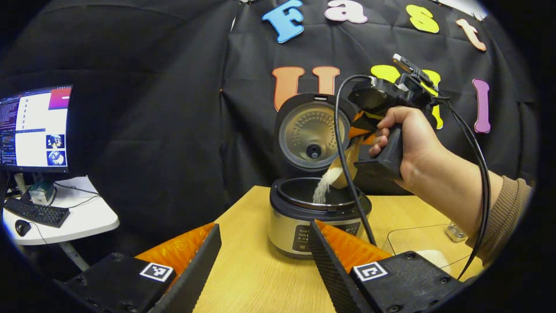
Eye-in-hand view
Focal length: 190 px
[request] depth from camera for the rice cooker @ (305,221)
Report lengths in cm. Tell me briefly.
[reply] Approximately 29.0 cm.
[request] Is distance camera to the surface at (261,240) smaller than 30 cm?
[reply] Nope.
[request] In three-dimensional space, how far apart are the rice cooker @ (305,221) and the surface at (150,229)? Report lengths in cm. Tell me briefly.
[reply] roughly 77.9 cm
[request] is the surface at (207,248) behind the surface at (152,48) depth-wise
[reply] Nope.
